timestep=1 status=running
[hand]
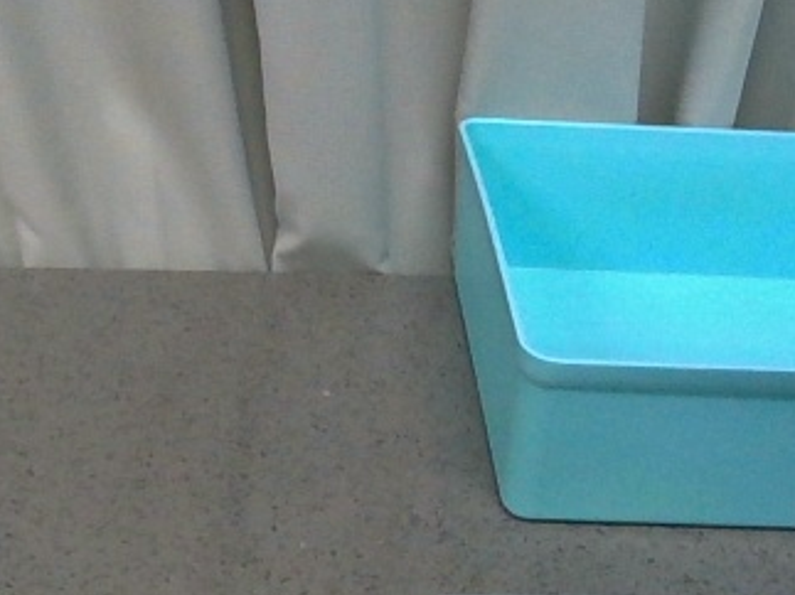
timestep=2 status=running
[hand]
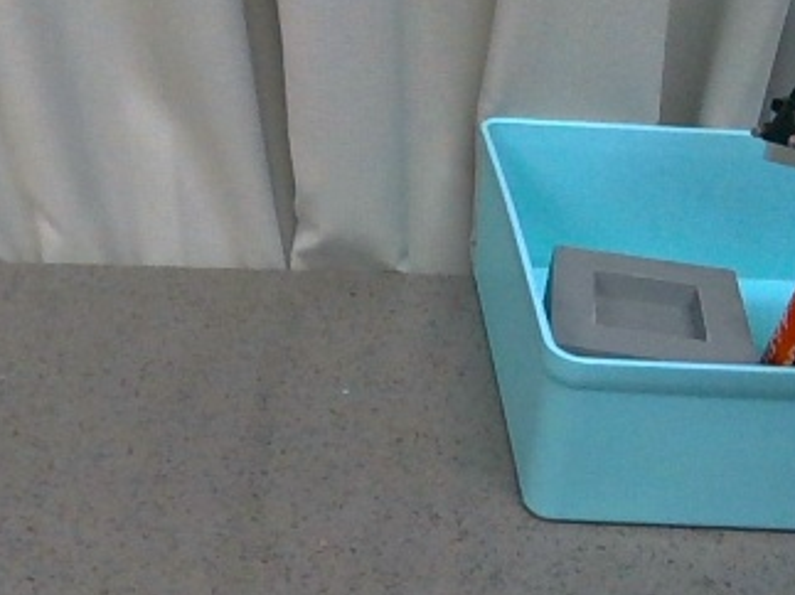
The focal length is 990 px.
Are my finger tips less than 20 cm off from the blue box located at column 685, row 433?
no

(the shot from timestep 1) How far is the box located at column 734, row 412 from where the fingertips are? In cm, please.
Distance is 35 cm.

